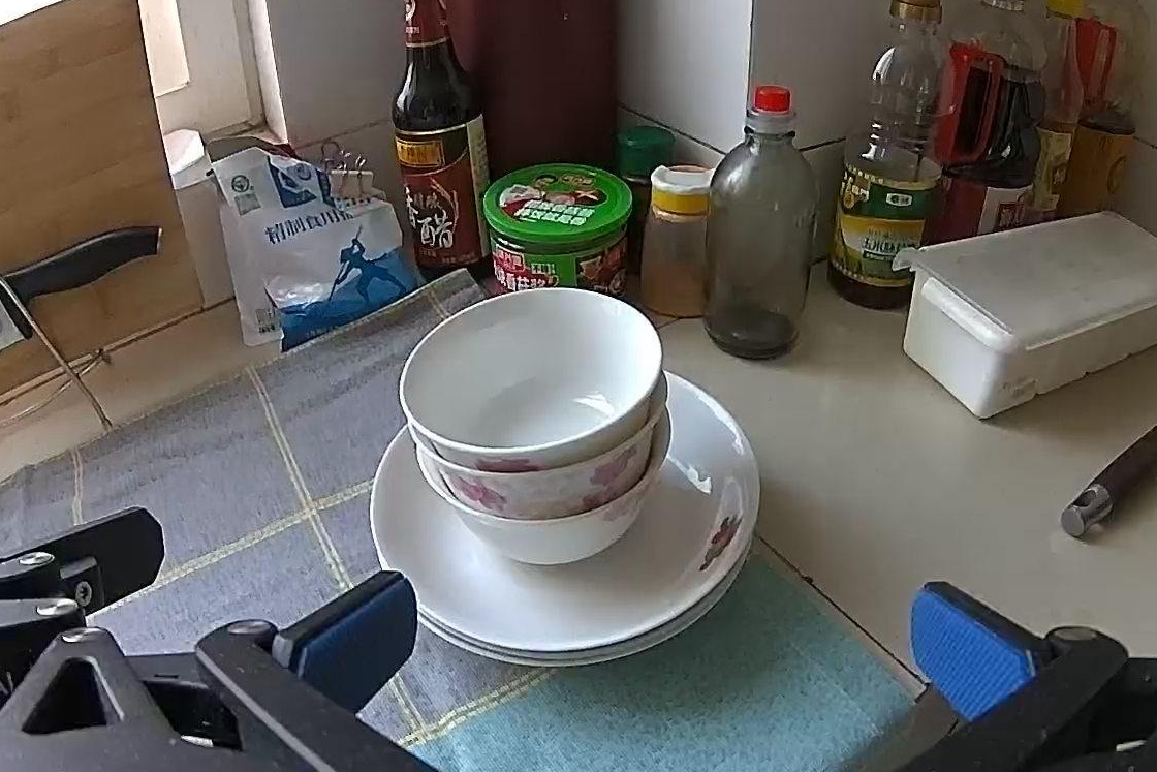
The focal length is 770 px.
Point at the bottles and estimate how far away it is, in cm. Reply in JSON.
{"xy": [759, 236], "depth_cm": 46.7}
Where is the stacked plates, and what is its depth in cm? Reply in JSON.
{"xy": [589, 596], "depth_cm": 34.2}
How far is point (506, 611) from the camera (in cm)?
33.6
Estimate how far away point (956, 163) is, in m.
0.551
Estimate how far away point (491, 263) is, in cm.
59.3
